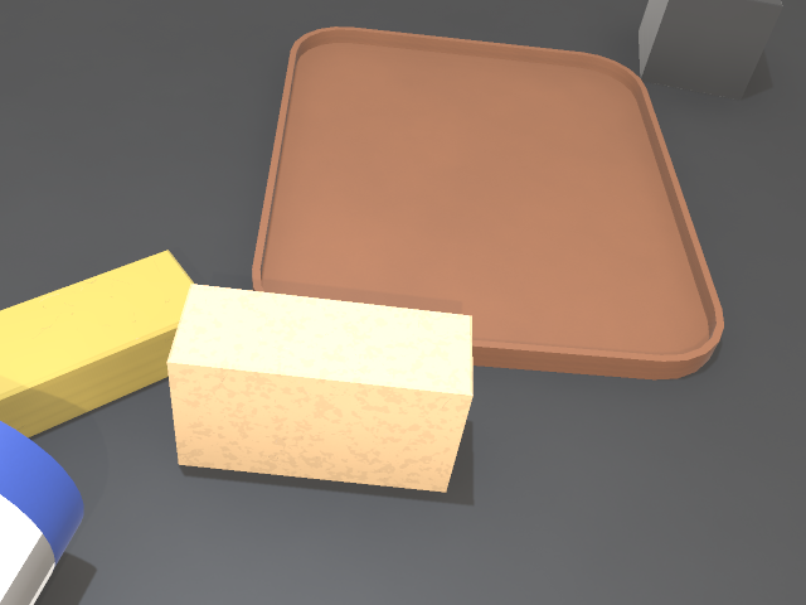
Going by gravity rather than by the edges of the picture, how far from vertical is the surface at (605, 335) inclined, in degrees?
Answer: 90 deg
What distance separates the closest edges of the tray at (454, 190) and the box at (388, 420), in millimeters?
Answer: 22 mm
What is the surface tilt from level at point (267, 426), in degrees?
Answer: 90 deg
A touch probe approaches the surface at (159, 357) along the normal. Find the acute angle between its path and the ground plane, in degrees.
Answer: 0 deg
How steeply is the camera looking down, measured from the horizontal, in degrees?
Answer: 45 deg
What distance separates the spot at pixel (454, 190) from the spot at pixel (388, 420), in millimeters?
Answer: 153 mm
